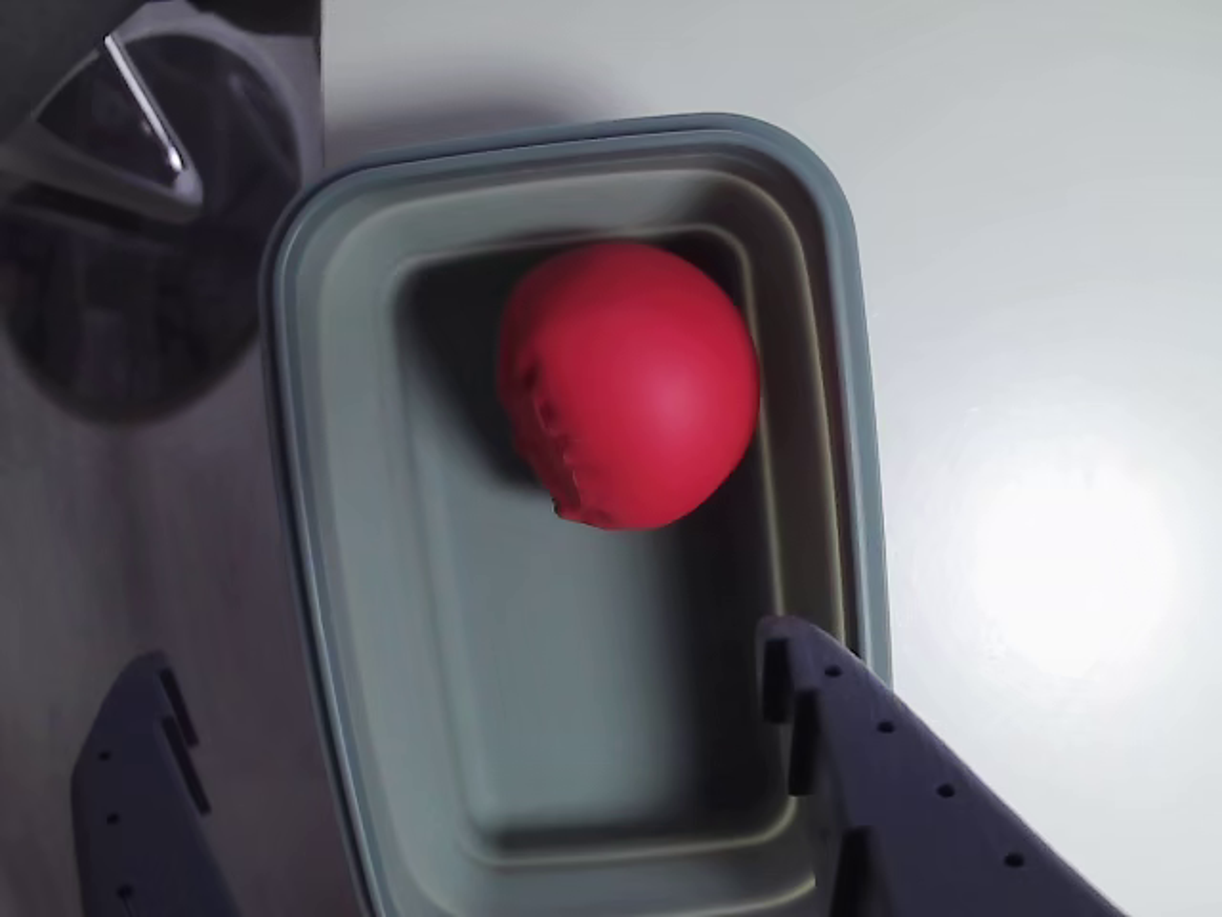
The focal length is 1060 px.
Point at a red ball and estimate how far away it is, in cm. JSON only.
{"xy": [629, 383], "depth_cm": 21.2}
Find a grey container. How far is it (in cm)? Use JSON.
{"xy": [575, 870], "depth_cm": 24.8}
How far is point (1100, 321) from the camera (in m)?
0.295
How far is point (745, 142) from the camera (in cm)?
20.0
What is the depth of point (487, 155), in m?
0.194
